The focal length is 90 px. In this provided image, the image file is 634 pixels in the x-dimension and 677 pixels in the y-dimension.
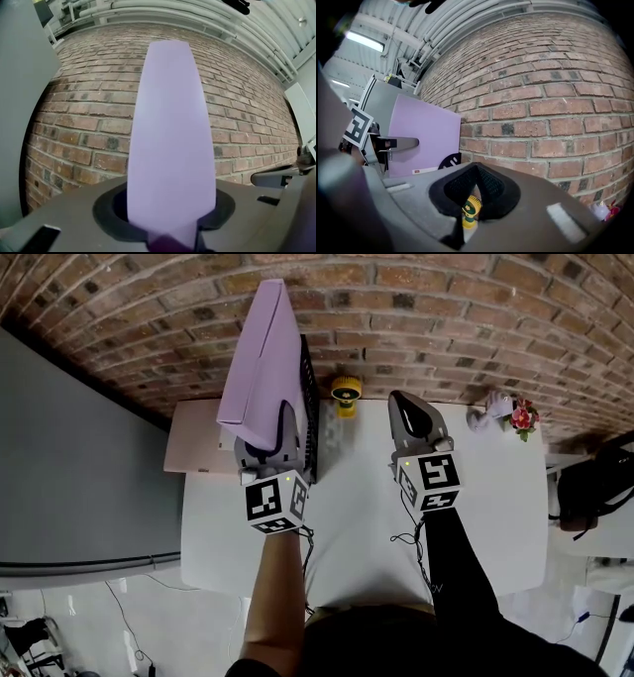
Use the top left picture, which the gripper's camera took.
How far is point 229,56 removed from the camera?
598mm

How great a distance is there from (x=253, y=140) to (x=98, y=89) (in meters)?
0.75

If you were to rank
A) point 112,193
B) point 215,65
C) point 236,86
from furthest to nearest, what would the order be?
point 215,65, point 236,86, point 112,193

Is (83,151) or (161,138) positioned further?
(83,151)

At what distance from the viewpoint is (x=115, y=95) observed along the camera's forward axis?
34.1 cm

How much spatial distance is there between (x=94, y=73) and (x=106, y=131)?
1.107ft

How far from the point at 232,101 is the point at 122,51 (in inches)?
27.19

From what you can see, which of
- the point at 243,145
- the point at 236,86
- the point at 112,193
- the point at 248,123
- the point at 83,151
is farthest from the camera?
the point at 236,86

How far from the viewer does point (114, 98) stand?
1.105 ft

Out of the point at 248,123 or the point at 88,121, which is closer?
the point at 88,121

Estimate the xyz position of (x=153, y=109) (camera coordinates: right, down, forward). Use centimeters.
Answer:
(-0.4, -1.3, 7.3)

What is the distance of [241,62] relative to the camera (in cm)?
60.0

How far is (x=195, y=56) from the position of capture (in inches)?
19.45

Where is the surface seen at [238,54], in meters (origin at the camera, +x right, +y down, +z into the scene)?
(0.927, -0.878, 0.695)

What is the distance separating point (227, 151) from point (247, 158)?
132 millimetres

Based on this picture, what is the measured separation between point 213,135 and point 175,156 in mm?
314

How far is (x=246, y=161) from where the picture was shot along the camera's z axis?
272mm

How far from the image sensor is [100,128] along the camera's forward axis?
292 mm

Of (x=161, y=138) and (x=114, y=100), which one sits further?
(x=114, y=100)

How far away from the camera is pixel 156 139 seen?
0.212ft

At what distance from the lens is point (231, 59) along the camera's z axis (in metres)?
0.58

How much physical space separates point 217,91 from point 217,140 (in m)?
0.26

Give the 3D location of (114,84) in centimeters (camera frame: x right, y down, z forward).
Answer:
(-18.7, -17.6, 36.2)
